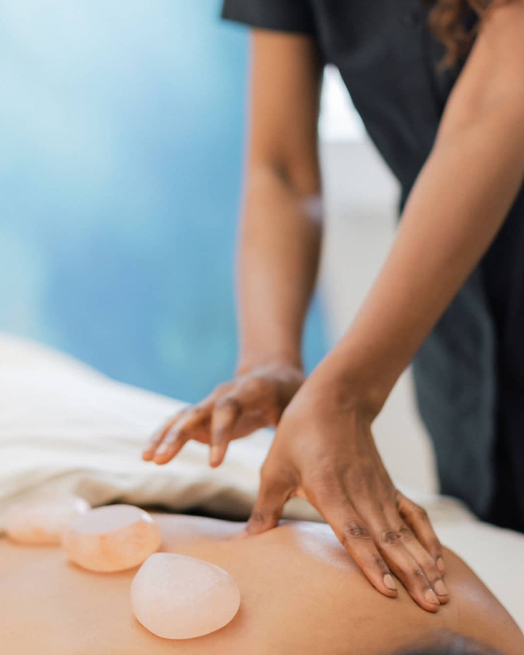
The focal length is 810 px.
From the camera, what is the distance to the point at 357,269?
2899mm

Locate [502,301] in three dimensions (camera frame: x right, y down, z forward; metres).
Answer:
(0.37, -0.04, 1.29)

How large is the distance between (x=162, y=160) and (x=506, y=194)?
8.00 ft

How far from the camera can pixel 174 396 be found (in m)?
3.28

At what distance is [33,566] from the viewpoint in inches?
32.8

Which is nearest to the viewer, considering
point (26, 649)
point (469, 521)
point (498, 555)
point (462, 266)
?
point (26, 649)

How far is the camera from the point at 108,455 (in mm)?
1123

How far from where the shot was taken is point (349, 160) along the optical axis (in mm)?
2853

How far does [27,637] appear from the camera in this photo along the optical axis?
0.66 metres

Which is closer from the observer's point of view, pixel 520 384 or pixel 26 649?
pixel 26 649

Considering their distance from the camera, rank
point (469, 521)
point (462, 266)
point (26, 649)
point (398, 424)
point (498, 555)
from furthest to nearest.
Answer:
point (398, 424) > point (469, 521) > point (498, 555) > point (462, 266) > point (26, 649)

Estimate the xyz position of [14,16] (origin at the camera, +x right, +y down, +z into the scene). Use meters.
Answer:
(-0.91, -1.14, 3.03)

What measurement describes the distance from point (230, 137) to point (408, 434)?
4.54 feet

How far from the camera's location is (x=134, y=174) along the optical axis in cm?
321

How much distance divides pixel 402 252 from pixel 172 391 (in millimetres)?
2466

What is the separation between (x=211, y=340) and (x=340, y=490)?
2.55 m

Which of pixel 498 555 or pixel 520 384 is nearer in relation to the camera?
pixel 498 555

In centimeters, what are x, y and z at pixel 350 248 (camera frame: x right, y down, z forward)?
(31, -28, 290)

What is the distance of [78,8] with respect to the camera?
10.1 ft

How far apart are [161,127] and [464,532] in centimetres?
241

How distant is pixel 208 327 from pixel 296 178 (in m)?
1.85

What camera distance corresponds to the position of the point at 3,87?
306 cm

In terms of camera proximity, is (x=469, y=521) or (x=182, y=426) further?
(x=469, y=521)
